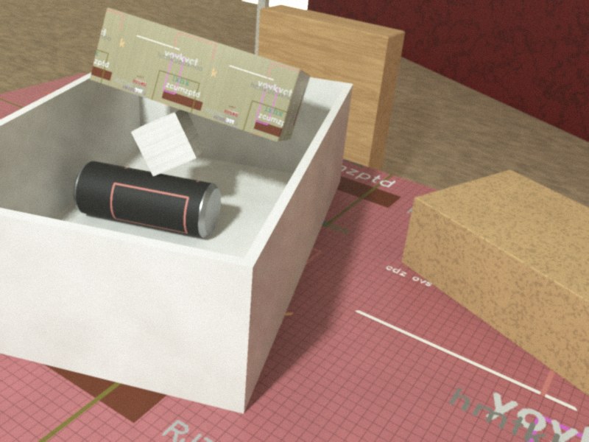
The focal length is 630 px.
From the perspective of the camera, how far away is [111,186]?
1.941ft

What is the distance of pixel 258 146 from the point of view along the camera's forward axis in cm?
74.5

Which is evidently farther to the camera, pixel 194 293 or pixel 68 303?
pixel 68 303

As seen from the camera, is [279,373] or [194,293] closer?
[194,293]

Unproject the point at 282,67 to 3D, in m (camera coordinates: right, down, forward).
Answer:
(-0.011, -0.135, 0.553)

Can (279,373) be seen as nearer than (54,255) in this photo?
No

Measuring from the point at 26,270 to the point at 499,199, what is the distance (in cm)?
40.7

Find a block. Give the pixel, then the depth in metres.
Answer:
[168, 141], 0.587 metres

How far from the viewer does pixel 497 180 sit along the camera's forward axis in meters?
0.62

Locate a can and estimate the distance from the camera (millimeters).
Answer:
(147,198), 585 millimeters

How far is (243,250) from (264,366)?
6.10 inches

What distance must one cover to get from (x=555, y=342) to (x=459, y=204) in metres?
0.15

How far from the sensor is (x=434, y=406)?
446mm

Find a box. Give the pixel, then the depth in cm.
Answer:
(199, 76), 56.5 cm

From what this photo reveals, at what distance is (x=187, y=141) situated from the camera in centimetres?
58.6

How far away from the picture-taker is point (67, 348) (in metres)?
0.44

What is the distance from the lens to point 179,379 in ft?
1.39

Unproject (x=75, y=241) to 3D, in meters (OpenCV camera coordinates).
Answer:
(-0.136, 0.013, 0.389)

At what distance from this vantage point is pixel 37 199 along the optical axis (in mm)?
583

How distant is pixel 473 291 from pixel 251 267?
0.820 ft
